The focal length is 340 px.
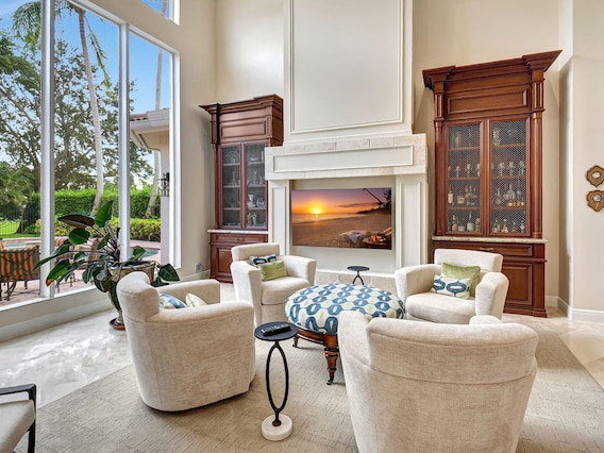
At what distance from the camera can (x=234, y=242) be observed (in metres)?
5.75

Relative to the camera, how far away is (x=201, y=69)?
6046 millimetres

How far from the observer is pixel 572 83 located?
3.78m

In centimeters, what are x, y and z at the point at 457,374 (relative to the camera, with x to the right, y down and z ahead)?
(56, 54, 123)

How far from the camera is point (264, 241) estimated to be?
5.55 meters

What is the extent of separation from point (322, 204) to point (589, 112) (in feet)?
10.9

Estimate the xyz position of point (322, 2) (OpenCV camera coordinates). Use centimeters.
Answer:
(30, -324, 496)

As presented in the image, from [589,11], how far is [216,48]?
18.0ft

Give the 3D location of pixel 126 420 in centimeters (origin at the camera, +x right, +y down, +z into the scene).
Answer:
(-106, 117, 210)

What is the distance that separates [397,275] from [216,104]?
4.21 m

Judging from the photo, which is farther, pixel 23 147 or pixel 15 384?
pixel 23 147

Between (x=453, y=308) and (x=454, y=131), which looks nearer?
(x=453, y=308)

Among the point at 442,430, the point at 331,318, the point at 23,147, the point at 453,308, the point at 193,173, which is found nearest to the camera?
the point at 442,430

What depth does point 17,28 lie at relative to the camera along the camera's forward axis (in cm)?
366

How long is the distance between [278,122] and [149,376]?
174 inches

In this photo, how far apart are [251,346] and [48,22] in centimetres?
418

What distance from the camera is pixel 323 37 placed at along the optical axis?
16.3ft

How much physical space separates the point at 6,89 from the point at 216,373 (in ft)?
12.1

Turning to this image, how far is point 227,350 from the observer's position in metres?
2.17

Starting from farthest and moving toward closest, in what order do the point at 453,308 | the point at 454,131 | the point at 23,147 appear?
the point at 454,131 > the point at 23,147 > the point at 453,308

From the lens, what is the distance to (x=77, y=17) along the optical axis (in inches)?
166

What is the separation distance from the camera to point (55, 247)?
13.1 feet

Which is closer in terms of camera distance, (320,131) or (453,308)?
(453,308)
